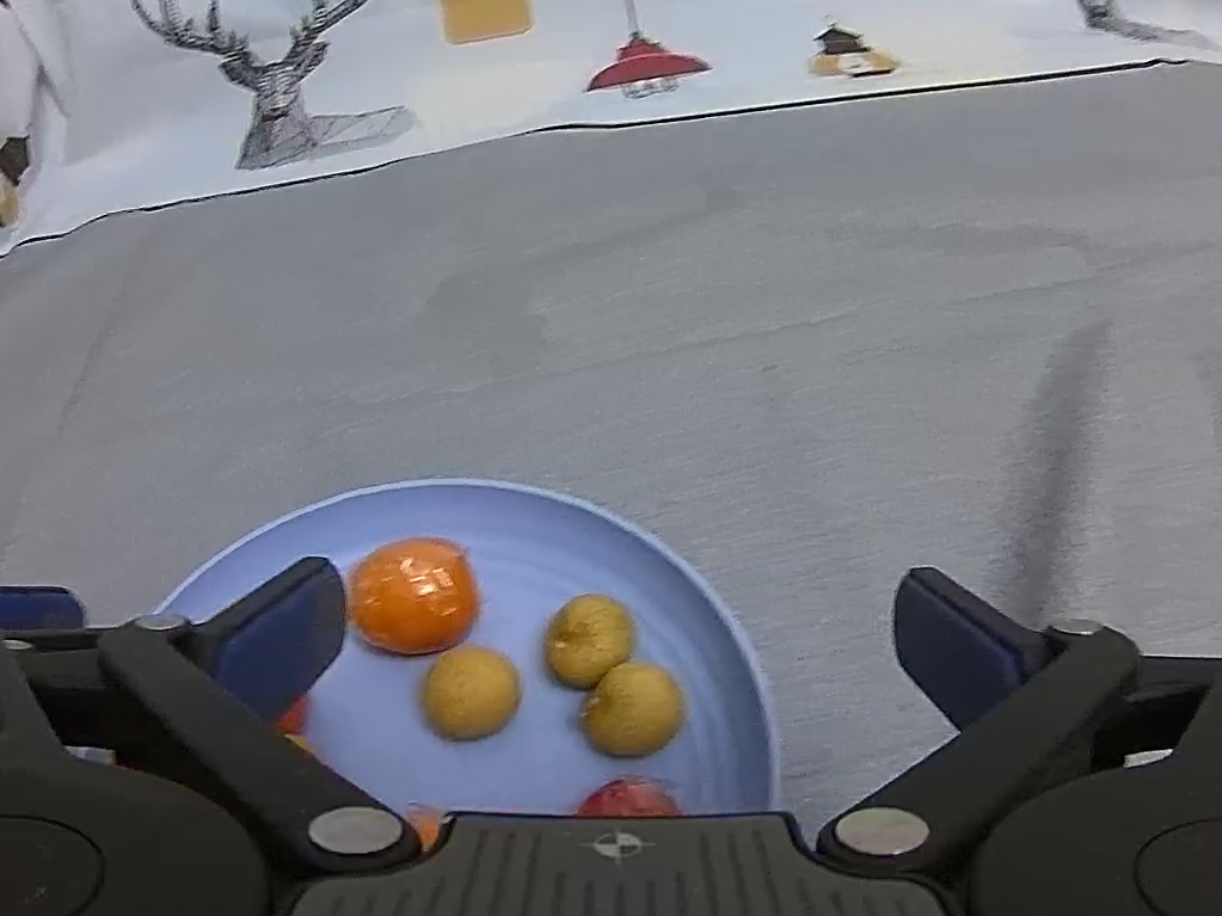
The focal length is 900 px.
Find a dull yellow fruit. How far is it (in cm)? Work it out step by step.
Pixel: (593, 632)
Edges: (548, 669), (626, 609)
Apparent span = √((626 - 548)² + (669 - 609)²) = 98 px
Physical span ≈ 2.8 cm
Distance from the camera = focal length · physical span / apparent span = 900 · 2.8 / 98 = 25.7 cm
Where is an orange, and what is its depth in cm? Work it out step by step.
Pixel: (413, 594)
Edges: (398, 541), (426, 653)
Apparent span = √((426 - 398)² + (653 - 541)²) = 115 px
Physical span ≈ 3.4 cm
Distance from the camera = focal length · physical span / apparent span = 900 · 3.4 / 115 = 26.6 cm
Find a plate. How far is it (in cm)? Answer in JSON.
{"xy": [533, 545], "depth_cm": 27.7}
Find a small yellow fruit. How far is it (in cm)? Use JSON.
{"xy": [473, 690], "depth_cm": 23.2}
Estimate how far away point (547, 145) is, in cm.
50.8
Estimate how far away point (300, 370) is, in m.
0.378
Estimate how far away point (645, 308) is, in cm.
38.6
